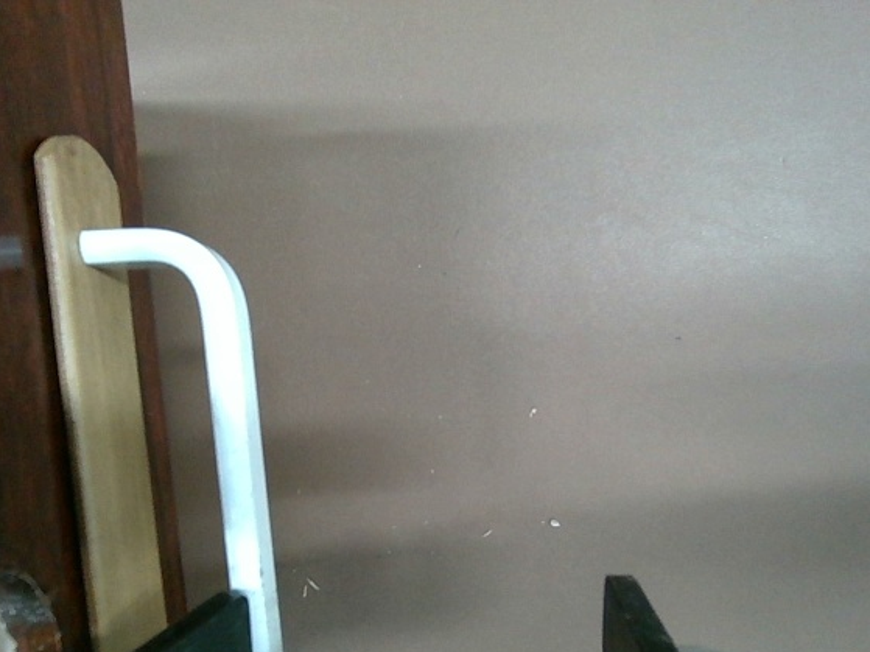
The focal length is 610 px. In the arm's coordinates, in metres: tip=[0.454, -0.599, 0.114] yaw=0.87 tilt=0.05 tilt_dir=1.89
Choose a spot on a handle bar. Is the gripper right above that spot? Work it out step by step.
Handle bar: pixel (240, 469)
Spot straight below the gripper: (436, 499)
Error right in the picture ≈ -0.039 m
Error up in the picture ≈ 0.044 m
Picture right, in the arm's axes = (cos(yaw), sin(yaw)) = (cos(0.87), sin(0.87)) = (0.645, 0.764)
Picture up, in the arm's axes = (-sin(yaw), cos(yaw)) = (-0.764, 0.645)
Move = error right · picture right + error up · picture up = -0.039 · (0.645, 0.764) + 0.044 · (-0.764, 0.645) = (-0.059, -0.001) m
Target = tip + move = (0.454, -0.599) + (-0.059, -0.001) = (0.395, -0.600) m
Distance to move = √((-0.059)² + (-0.001)²) = 0.059 m
Lined up (within 0.02 m)? 0.059 ≥ 0.02, so no
